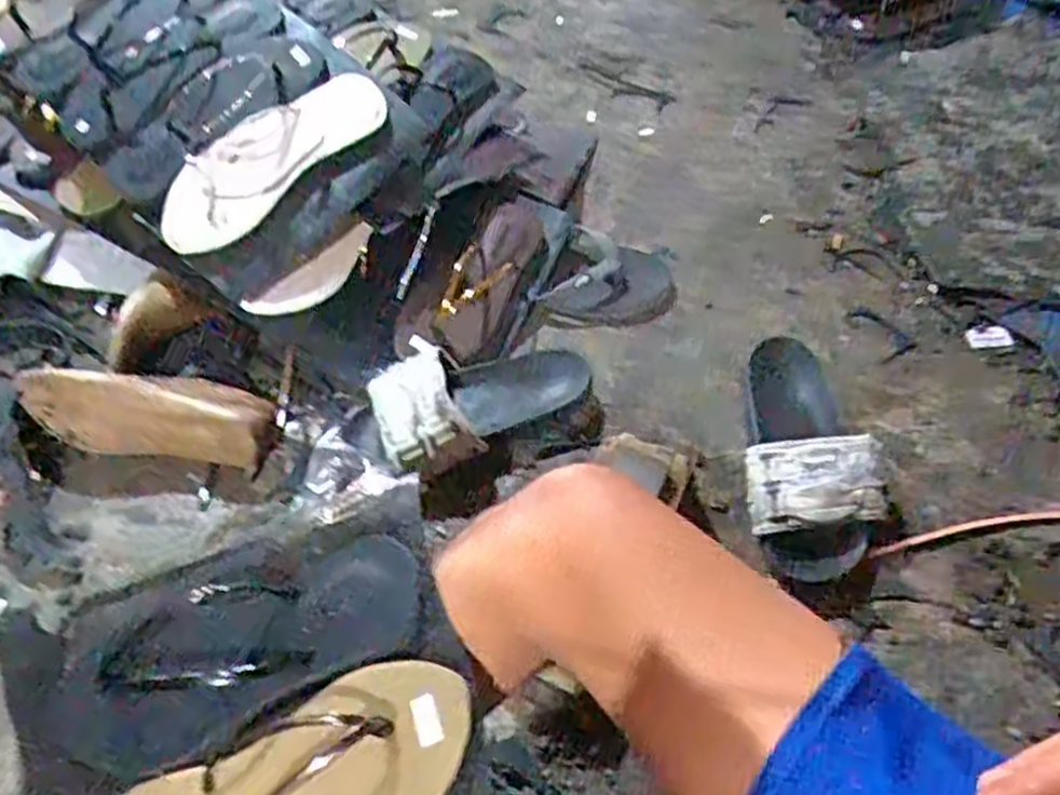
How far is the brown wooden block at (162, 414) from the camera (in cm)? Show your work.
Edge pixels: (18, 399), (276, 430)
Real span: about 24.2 cm
Span in pixels = sqrt((276 - 18)^2 + (430 - 399)^2) = 260 px
Focal length: about 820 px
Depth = focal length * real span / span in pixels = 820 * 24.2 / 260 = 76.3 cm
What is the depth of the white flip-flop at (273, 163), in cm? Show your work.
Edge pixels: (161, 235), (380, 89)
Real span: about 26.0 cm
Span in pixels = sqrt((380 - 161)^2 + (235 - 89)^2) = 263 px
Depth = focal length * real span / span in pixels = 820 * 26.0 / 263 = 81.1 cm
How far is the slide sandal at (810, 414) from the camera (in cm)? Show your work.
Edge pixels: (772, 337), (835, 576)
Real span: about 23.0 cm
Span in pixels = sqrt((835 - 772)^2 + (576 - 337)^2) = 247 px
Depth = focal length * real span / span in pixels = 820 * 23.0 / 247 = 76.4 cm
